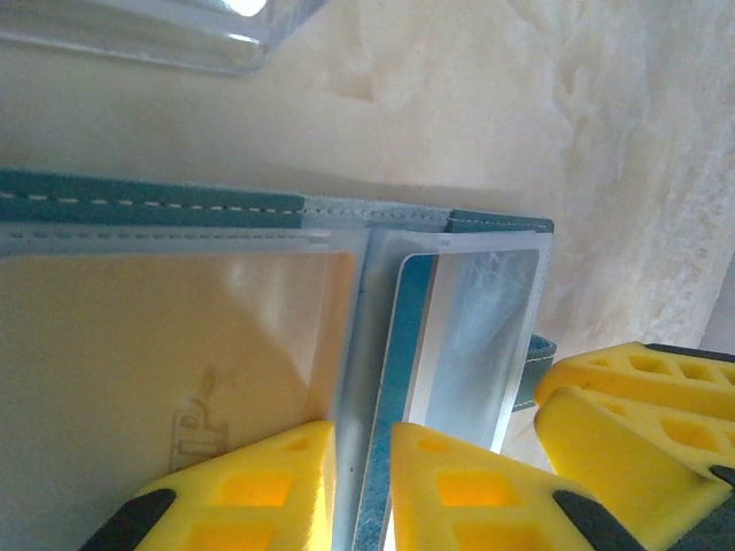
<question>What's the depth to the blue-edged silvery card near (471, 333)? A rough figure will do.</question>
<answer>roughly 5 inches</answer>
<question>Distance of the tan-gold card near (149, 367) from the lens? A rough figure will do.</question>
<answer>roughly 3 inches</answer>
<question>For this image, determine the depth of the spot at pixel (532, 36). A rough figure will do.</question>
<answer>roughly 5 inches</answer>
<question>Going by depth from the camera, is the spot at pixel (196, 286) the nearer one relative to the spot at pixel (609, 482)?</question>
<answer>yes</answer>
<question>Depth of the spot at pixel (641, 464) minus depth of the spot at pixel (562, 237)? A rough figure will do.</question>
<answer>roughly -3 inches</answer>
